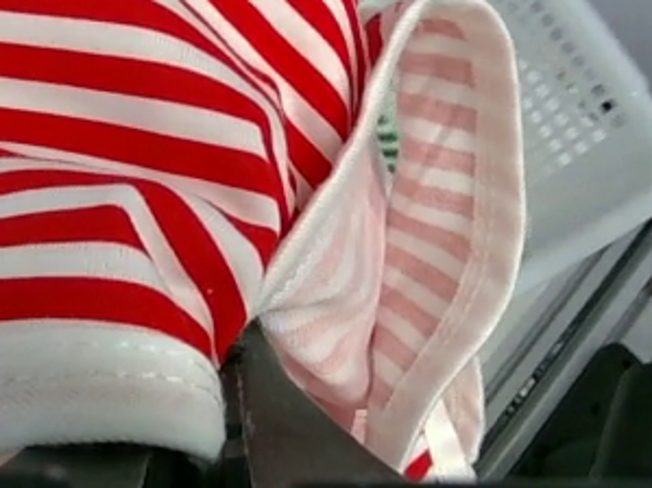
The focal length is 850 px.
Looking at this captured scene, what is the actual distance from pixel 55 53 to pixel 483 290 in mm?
94

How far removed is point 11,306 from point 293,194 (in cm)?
5.1

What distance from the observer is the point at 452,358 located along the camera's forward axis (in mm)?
169

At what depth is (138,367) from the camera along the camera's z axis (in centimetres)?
8.7

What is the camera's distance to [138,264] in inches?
3.90

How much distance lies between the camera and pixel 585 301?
56.2 cm

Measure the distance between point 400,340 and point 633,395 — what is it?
0.27 metres

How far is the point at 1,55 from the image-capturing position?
116mm

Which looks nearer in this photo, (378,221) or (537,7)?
(378,221)

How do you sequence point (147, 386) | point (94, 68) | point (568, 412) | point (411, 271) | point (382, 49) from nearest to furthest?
point (147, 386) < point (94, 68) < point (382, 49) < point (411, 271) < point (568, 412)

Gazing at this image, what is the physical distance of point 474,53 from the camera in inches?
6.64

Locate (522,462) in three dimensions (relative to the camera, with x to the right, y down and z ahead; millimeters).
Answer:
(110, 124, 501)

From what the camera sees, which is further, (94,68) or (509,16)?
(509,16)

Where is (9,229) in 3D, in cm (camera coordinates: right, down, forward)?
(-3.9, -0.2, 10.1)

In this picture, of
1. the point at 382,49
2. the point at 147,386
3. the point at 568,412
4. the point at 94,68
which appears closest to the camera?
the point at 147,386

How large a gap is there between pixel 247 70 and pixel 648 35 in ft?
1.92

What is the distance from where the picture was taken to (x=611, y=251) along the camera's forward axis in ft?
1.92

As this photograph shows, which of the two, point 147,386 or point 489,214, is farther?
point 489,214

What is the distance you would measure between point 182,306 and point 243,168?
2.5 centimetres

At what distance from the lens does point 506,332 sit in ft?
1.76

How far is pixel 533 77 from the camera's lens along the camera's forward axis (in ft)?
1.79

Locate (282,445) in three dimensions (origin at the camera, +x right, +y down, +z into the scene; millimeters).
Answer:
(-5, 21, 87)
